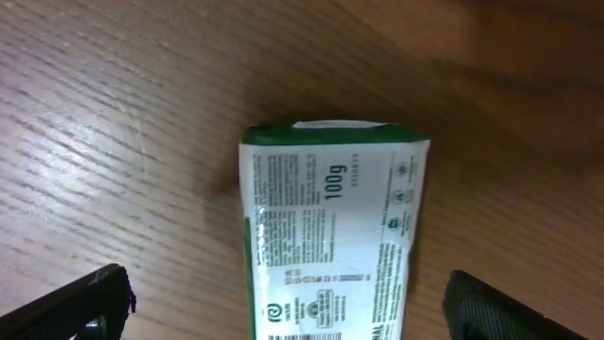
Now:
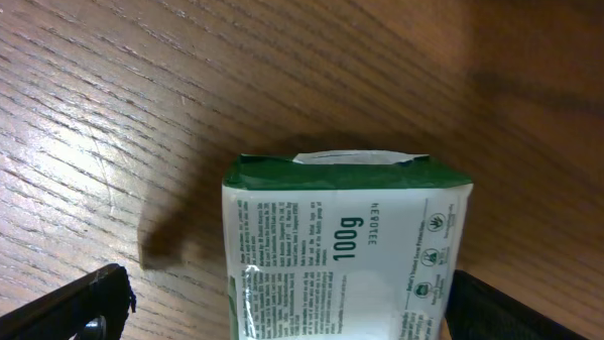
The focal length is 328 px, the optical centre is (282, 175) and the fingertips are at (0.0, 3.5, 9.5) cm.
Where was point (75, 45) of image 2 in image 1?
[118, 41]
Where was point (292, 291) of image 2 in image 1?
[294, 226]
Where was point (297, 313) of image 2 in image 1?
[298, 244]
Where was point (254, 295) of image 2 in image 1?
[265, 229]
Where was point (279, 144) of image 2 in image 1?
[281, 118]
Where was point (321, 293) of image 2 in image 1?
[316, 227]
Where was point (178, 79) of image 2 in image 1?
[200, 66]
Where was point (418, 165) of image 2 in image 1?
[388, 128]
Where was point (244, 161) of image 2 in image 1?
[255, 128]
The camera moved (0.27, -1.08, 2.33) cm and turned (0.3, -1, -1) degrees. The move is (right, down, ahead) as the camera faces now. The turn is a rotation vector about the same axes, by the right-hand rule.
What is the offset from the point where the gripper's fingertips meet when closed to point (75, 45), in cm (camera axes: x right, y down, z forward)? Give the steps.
In image 1: (118, 41)
Lens distortion: small
Without the rotation = (118, 41) rotated by (-0.3, 1, 1) degrees = (128, 41)
Disparity in x = 128 − 75 = 53 px
Pixels from centre = 128 − 282 = -154 px
Depth = (focal length × move right − pixels from centre × move ahead) / disparity = (328 × 0.27 − (-154) × 2.33) / 53 = (88.56 − (-358.82)) / 53 = 447.38 / 53 = 8.4 cm
Right of the camera = (x − centre x) × depth / focal length = (75 − 282) × 8.4 / 328 = -5.3 cm
Down from the camera = (y − centre y) × depth / focal length = (45 − 175) × 8.4 / 328 = -3.3 cm
Offset = (right, down, depth) − fingertips = (-5.3, -3.3, 8.4) − (0.0, 3.5, 9.5) = (-5.3, -6.8, -1.1) cm
Between the fingers? no
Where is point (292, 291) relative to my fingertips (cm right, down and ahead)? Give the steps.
In image 1: (294, 226)
Lens distortion: small
Without the rotation = (294, 226) rotated by (-0.3, 1, 1) degrees = (299, 228)
Disparity in y = 228 − 291 = -63 px
Pixels from centre = 228 − 175 = 53 px
Depth = (focal length × move down − pixels from centre × move ahead) / disparity = (328 × (-1.08) − 53 × 2.33) / (-63) = (-354.24 − 123.49) / (-63) = -477.73 / (-63) = 7.6 cm
Right of the camera = (x − centre x) × depth / focal length = (292 − 282) × 7.6 / 328 = 0.2 cm
Down from the camera = (y − centre y) × depth / focal length = (291 − 175) × 7.6 / 328 = 2.7 cm
Offset = (right, down, depth) − fingertips = (0.2, 2.7, 7.6) − (0.0, 3.5, 9.5) = (0.2, -0.8, -1.9) cm
Between the fingers? maybe
